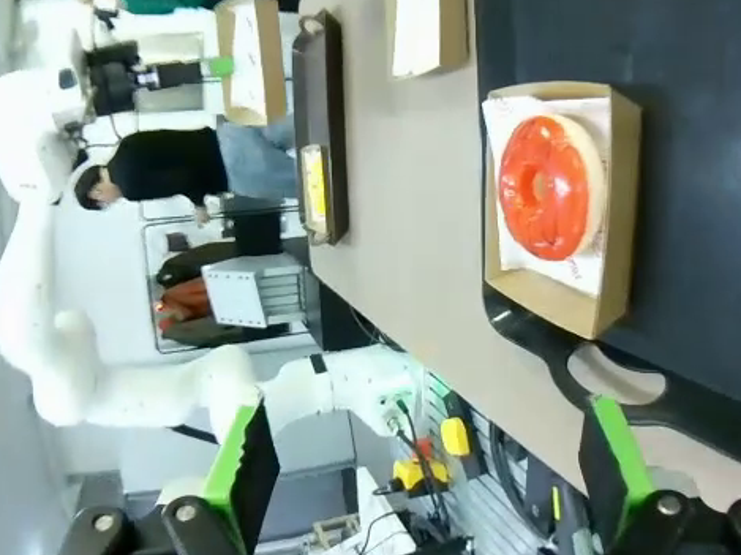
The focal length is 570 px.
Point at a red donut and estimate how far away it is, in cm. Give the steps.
Pixel: (550, 190)
Edges: (552, 116), (552, 260)
Span in pixels = 260 - 116 = 144 px
Real span ~ 8.9 cm
Distance = focal length * real span / span in pixels = 570 * 8.9 / 144 = 35.2 cm
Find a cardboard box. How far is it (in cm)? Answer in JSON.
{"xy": [248, 37], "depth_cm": 59.5}
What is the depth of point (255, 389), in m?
0.999
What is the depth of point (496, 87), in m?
0.425
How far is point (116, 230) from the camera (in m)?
3.858
